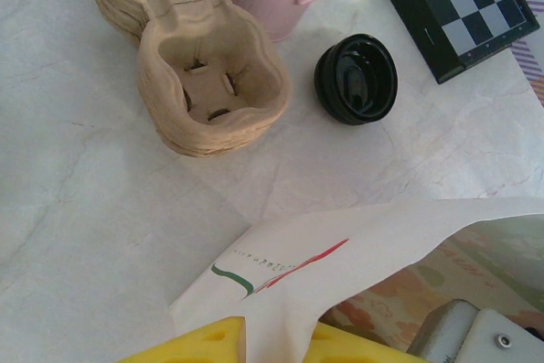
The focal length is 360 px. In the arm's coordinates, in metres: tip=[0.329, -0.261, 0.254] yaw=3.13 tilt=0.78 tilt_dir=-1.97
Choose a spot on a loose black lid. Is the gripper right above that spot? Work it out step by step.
Loose black lid: at (357, 78)
Spot straight below the gripper: (264, 335)
Error right in the image ≈ 0.182 m
Error up in the image ≈ 0.235 m
Image right, in the arm's axes = (cos(yaw), sin(yaw)) = (cos(3.13), sin(3.13)) = (-1.000, 0.012)
Image up, in the arm's axes = (-sin(yaw), cos(yaw)) = (-0.012, -1.000)
Move = error right × image right + error up × image up = 0.182 × (-1.000, 0.012) + 0.235 × (-0.012, -1.000) = (-0.185, -0.233) m
Goal = tip + move = (0.329, -0.261) + (-0.185, -0.233) = (0.144, -0.494) m
Distance to move = √((-0.185)² + (-0.233)²) = 0.298 m
Lined up (within 0.02 m)? 0.298 ≥ 0.02, so no
